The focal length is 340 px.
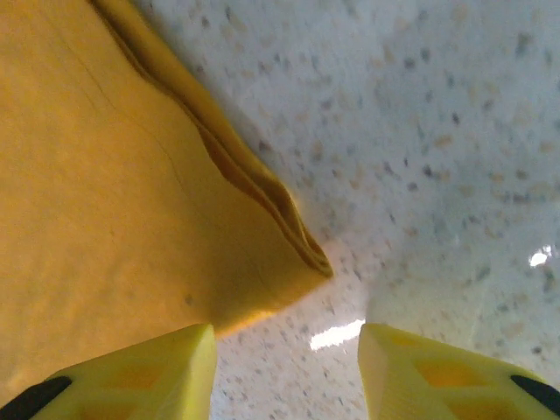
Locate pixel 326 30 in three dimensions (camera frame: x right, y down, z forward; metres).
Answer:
(0.010, -0.039, 0.072)

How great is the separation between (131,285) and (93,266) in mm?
17

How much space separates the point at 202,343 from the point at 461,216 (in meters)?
0.067

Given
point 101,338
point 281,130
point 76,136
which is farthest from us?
point 101,338

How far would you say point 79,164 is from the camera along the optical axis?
0.361 feet

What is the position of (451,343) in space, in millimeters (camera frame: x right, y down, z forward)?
(45, 34, 89)

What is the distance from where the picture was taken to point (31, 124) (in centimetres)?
10.9

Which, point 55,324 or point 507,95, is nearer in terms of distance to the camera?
point 507,95

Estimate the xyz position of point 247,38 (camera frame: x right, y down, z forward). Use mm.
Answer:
(-8, -41, 79)

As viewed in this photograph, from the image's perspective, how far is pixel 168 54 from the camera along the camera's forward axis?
0.087 metres

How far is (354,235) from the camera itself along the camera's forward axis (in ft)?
0.288

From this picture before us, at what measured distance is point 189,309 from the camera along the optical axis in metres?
0.116

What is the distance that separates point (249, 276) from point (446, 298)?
0.053 m

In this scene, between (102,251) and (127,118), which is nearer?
(127,118)

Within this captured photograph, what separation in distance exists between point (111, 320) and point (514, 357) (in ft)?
0.433

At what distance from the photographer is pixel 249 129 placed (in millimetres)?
88

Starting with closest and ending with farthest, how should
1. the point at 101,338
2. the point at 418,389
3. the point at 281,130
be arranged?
the point at 418,389 → the point at 281,130 → the point at 101,338

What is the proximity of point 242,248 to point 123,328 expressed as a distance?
0.222 feet

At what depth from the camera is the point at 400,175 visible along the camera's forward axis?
7.8cm

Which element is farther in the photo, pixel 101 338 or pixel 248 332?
pixel 101 338

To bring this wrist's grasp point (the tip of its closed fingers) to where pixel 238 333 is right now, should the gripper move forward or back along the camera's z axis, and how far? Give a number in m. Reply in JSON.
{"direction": "forward", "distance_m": 0.025}

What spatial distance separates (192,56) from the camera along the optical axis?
86mm

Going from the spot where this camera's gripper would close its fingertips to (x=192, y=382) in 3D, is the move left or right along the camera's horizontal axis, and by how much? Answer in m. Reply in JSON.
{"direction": "left", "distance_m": 0.021}

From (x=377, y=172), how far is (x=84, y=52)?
0.280 ft

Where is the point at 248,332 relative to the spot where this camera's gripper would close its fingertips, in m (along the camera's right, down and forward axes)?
(-0.013, 0.006, 0.023)

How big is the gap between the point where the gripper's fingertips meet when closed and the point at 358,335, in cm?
2.2

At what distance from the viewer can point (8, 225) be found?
13.0 cm
